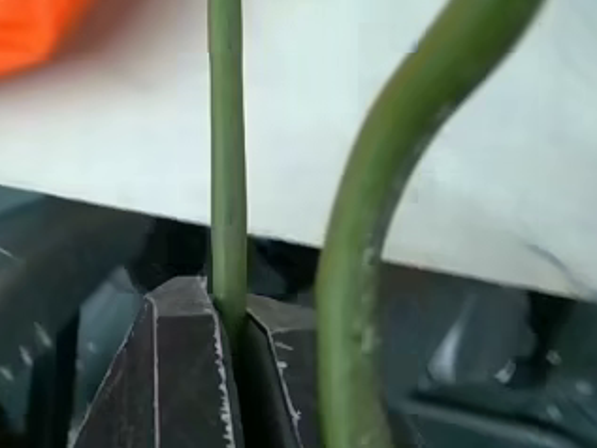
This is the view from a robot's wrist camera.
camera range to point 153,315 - 7.7cm
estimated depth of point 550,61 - 14.1cm
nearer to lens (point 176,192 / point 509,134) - point 509,134
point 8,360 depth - 44.8cm
